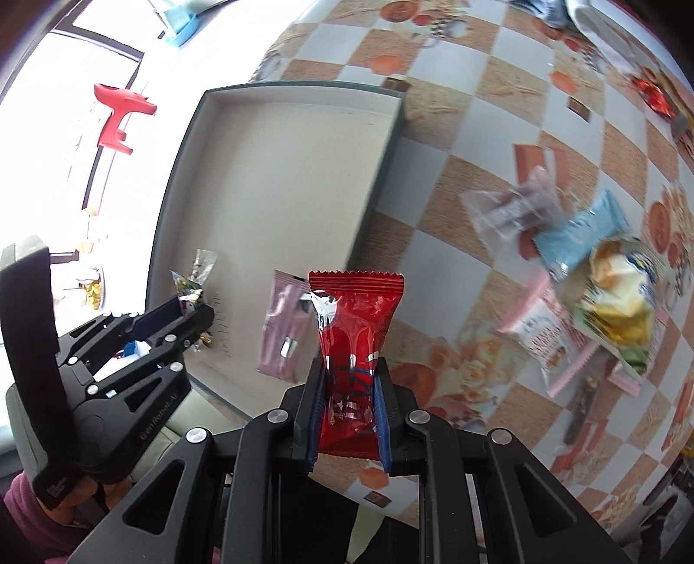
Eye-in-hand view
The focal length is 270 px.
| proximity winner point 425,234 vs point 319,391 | point 319,391 |
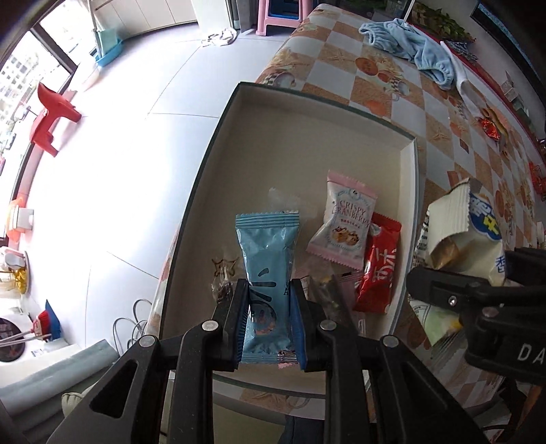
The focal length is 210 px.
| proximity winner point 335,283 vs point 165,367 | point 165,367 |
